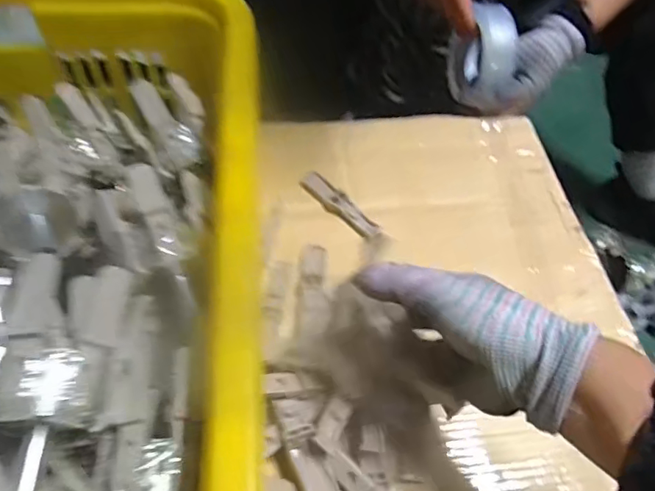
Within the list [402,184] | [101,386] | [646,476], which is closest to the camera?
[646,476]

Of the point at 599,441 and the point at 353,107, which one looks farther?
the point at 353,107

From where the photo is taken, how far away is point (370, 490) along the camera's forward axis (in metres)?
0.340

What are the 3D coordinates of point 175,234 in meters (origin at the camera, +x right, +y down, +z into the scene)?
(-0.120, -0.009, 0.416)

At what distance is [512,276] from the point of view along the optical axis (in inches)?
18.93

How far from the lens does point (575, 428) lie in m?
0.257

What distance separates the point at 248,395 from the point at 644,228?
2.699ft

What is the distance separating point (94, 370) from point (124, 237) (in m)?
0.123

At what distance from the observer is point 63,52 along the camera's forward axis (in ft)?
1.981

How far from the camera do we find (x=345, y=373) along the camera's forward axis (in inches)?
13.90

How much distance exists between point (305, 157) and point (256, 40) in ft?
0.410

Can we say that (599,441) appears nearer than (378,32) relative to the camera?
Yes

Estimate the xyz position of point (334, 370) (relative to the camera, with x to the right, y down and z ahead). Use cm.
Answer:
(0.5, 8.5, 35.4)

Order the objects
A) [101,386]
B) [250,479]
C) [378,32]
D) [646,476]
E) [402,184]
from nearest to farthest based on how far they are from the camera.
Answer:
[646,476] → [250,479] → [101,386] → [402,184] → [378,32]

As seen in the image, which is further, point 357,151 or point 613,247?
point 613,247

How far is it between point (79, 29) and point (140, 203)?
0.278 m

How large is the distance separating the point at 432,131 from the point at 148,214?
33.8cm

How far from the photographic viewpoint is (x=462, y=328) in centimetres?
28.1

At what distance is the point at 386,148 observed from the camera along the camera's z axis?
1.913 ft

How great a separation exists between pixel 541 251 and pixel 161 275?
346mm

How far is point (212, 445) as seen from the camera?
28.1 cm

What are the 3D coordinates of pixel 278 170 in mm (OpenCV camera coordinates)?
(-49, -77, 533)

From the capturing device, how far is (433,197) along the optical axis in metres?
0.544
